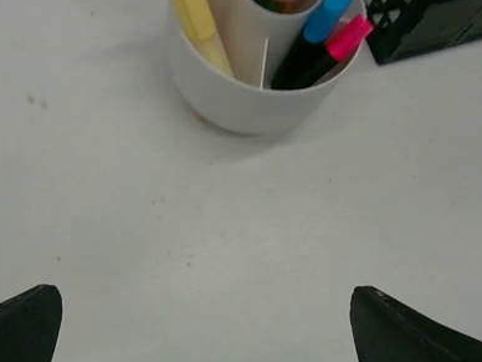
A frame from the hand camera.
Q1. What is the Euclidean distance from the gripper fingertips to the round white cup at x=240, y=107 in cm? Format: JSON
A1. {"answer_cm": 24.4}

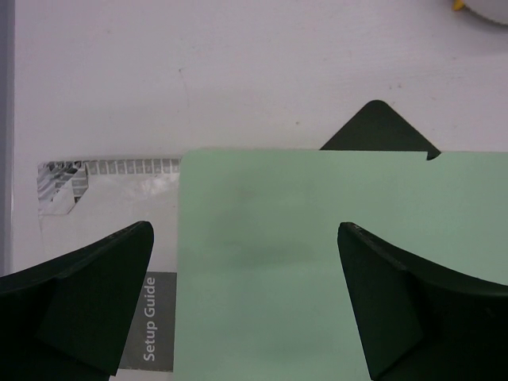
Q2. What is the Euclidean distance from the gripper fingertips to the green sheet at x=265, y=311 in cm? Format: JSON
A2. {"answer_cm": 12.8}

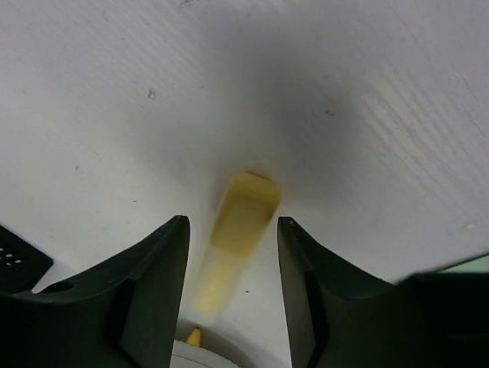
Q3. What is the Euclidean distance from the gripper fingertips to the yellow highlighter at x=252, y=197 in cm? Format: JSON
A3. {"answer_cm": 1.8}

